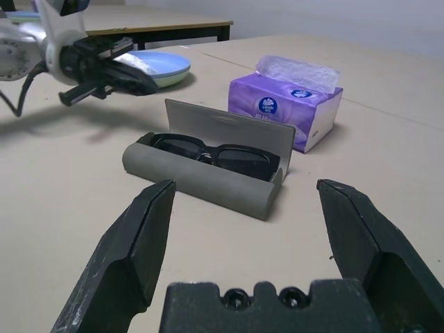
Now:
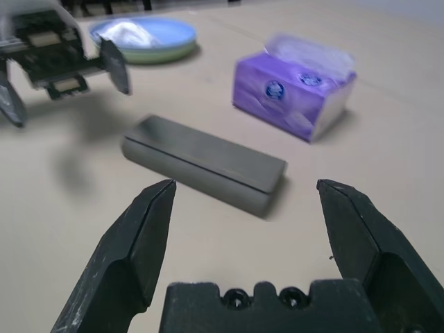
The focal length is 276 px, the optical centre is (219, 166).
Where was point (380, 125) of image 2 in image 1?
[369, 136]
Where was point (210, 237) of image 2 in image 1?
[213, 240]
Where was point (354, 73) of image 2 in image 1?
[341, 89]
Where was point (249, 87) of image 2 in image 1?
[243, 104]
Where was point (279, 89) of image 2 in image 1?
[272, 103]
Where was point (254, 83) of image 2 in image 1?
[248, 100]
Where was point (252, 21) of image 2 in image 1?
[241, 53]
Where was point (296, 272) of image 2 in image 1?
[302, 270]
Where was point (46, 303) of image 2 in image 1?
[48, 308]
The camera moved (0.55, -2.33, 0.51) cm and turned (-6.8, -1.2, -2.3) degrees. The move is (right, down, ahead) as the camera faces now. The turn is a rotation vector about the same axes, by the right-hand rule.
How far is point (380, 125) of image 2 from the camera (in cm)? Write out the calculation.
In image 1: (369, 136)
Lens distortion: small
Corrected for the turn = (369, 136) rotated by (6.8, 1.2, 2.3) degrees = (381, 108)
Disparity in y = 108 − 125 = -17 px
Pixels from centre = 108 − 166 = -58 px
Depth = (focal length × move down − pixels from centre × move ahead) / disparity = (276 × (-2.33) − (-58) × 0.51) / (-17) = (-643.08 − (-29.58)) / (-17) = -613.5 / (-17) = 36.1 cm
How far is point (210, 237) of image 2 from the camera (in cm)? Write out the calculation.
In image 1: (213, 240)
Lens distortion: small
Corrected for the turn = (213, 240) rotated by (6.8, 1.2, 2.3) degrees = (217, 206)
Disparity in y = 206 − 237 = -31 px
Pixels from centre = 206 − 166 = 40 px
Depth = (focal length × move down − pixels from centre × move ahead) / disparity = (276 × (-2.33) − 40 × 0.51) / (-31) = (-643.08 − 20.4) / (-31) = -663.48 / (-31) = 21.4 cm
